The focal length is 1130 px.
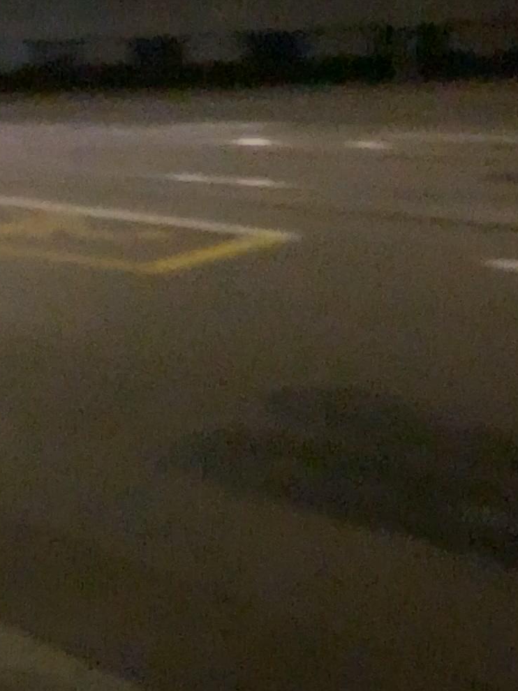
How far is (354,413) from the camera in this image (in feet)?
15.1

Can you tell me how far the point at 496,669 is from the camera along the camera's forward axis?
2944 mm

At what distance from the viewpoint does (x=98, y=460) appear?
177 inches

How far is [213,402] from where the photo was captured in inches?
189

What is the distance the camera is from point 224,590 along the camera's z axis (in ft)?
11.3

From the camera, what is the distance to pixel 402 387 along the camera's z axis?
4.74 metres

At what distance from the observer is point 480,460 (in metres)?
4.13

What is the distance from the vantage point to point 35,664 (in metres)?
2.91

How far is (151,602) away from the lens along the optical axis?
11.2 feet
